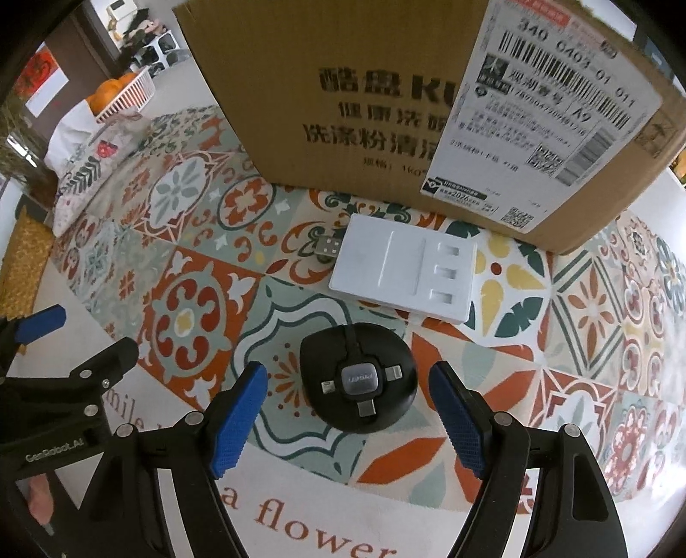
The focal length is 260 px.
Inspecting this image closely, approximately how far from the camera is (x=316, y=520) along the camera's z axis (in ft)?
0.38

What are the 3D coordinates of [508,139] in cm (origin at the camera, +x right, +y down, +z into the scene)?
(6.9, -6.6, 8.2)

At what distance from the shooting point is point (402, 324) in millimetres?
144

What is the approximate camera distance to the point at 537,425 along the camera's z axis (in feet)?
0.38

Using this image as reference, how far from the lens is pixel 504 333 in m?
0.14

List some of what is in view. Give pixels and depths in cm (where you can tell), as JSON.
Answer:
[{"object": "patterned tablecloth", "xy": [193, 240], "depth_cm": 18.0}, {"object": "white USB hub", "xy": [405, 268], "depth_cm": 13.7}, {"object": "black round cable adapter", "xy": [359, 378]}, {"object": "large cardboard box", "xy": [386, 94], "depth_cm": 8.5}]

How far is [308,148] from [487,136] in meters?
0.10

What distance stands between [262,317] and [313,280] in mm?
39

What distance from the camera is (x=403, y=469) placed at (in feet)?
0.40

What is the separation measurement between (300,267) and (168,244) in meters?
0.13

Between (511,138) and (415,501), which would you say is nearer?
(511,138)

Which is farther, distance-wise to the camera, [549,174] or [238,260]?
[238,260]

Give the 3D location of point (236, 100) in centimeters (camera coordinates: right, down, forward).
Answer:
(-5.9, -10.4, 10.4)

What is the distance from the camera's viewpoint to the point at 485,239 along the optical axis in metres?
0.15

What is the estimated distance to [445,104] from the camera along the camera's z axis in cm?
8.0

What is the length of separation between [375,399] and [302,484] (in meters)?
0.07

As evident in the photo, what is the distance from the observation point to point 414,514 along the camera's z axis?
0.11 m

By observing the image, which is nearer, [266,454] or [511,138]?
[511,138]
